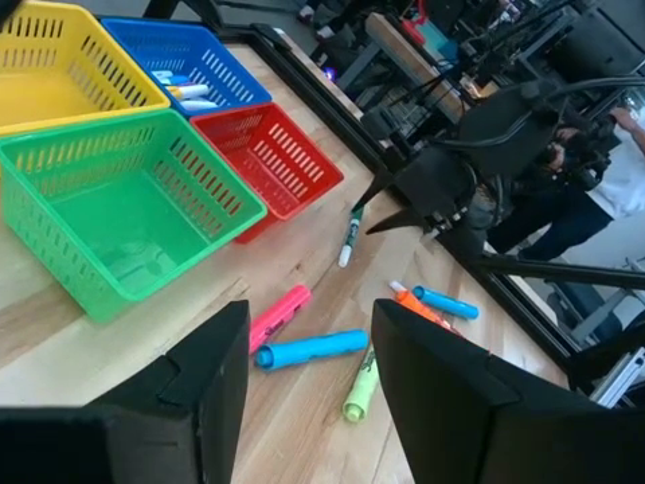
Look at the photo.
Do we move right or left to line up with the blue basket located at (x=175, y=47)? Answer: Left
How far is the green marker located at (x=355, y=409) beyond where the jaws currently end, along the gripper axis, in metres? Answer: 0.172 m
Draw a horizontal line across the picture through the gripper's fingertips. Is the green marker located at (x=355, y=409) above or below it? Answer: Below
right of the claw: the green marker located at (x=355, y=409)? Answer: Yes
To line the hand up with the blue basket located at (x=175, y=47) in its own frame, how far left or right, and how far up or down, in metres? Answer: Left by 0.119 m; up by 0.096 m
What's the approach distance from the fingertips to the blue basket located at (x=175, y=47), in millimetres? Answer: 409 mm
